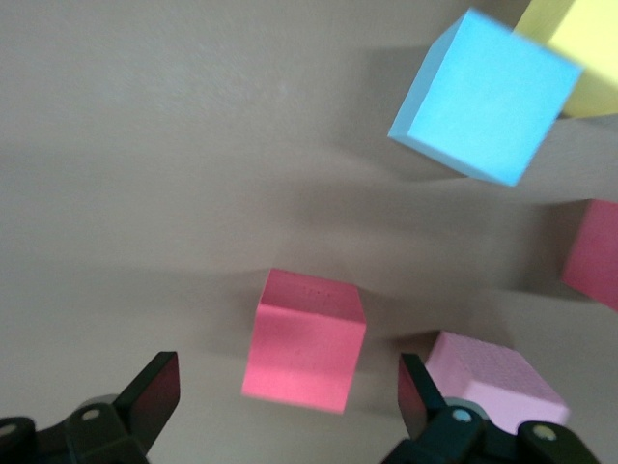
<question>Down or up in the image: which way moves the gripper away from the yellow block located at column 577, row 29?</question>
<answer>down</answer>
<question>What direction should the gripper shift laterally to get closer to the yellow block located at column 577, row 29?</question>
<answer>right</answer>
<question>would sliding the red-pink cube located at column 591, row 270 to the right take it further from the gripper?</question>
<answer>yes</answer>
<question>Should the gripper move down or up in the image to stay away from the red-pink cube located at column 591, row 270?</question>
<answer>down</answer>
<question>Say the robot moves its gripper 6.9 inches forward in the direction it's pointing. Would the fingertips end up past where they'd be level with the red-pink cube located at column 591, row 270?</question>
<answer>yes</answer>
